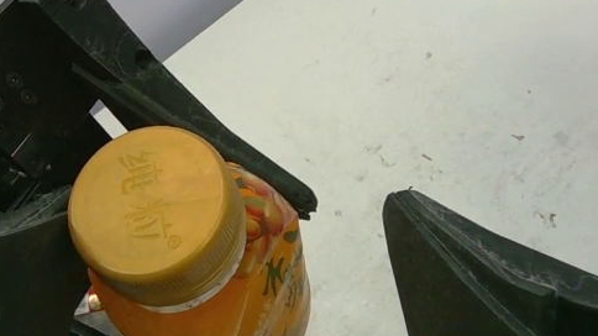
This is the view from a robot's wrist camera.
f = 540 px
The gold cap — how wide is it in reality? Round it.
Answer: 4 centimetres
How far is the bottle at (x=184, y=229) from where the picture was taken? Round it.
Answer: 11 centimetres
